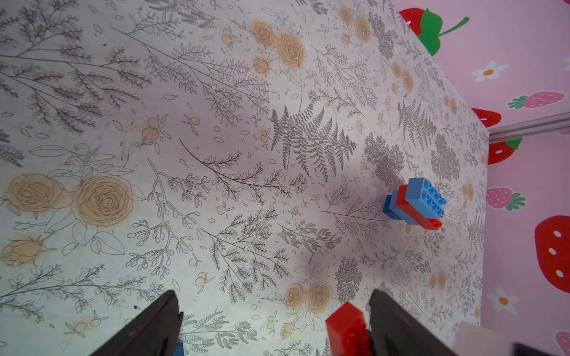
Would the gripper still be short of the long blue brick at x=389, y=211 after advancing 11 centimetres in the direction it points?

yep

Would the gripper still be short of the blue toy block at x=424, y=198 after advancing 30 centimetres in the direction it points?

nope

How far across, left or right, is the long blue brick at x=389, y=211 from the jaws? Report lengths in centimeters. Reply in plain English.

The lateral move that lines the hand up with the long blue brick at x=389, y=211 is 19.2 centimetres to the right.

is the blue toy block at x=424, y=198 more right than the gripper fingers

yep

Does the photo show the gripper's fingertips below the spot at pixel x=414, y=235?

Yep.

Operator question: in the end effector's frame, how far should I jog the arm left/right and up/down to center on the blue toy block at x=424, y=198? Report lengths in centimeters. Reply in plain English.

The alignment correction needed for the blue toy block at x=424, y=198 in the gripper's frame is 19.6 centimetres to the right and 4.6 centimetres down.

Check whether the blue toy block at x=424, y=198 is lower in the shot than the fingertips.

Nope.

